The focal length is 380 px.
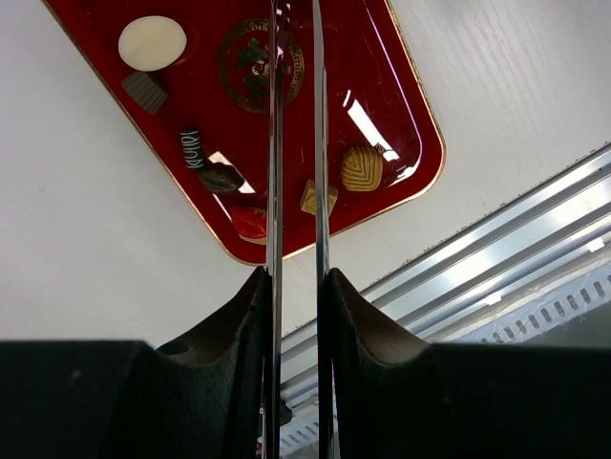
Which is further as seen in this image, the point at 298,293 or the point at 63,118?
the point at 298,293

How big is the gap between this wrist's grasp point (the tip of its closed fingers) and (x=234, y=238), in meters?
0.140

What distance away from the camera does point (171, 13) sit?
8.88 inches

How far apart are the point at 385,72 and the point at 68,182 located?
0.241m

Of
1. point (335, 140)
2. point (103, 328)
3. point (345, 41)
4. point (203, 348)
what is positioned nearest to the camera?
point (203, 348)

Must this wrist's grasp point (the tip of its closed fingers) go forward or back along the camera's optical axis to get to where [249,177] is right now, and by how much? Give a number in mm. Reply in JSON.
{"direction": "forward", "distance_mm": 122}

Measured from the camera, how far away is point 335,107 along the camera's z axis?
247 millimetres

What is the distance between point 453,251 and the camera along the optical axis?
294 mm

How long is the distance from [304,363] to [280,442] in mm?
113

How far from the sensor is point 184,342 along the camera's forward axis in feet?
0.253

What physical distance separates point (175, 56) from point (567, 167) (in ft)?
0.894

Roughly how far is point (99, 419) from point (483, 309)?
33.7 cm

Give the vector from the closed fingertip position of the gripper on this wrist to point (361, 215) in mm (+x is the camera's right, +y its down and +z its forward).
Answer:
(42, -29, 116)

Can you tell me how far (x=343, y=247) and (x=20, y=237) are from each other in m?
0.262

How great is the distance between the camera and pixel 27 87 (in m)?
0.249

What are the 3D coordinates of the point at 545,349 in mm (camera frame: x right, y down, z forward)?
(22, 11, 35)

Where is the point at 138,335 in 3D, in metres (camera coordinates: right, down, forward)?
(-0.155, 0.096, 0.344)

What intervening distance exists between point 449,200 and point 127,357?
0.896ft

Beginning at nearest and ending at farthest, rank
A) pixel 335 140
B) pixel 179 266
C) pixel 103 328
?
1. pixel 335 140
2. pixel 179 266
3. pixel 103 328

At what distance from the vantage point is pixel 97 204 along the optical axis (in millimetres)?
286

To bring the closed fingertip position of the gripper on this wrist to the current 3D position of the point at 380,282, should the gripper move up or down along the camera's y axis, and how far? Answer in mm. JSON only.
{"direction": "down", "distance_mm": 24}

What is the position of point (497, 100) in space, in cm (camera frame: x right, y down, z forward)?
(12.6, -8.6, 24.4)

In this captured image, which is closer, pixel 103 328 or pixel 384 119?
pixel 384 119

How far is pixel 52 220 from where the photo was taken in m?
0.293

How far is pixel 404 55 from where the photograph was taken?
0.724 ft

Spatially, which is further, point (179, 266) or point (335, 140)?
point (179, 266)

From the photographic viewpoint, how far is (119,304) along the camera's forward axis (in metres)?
0.329
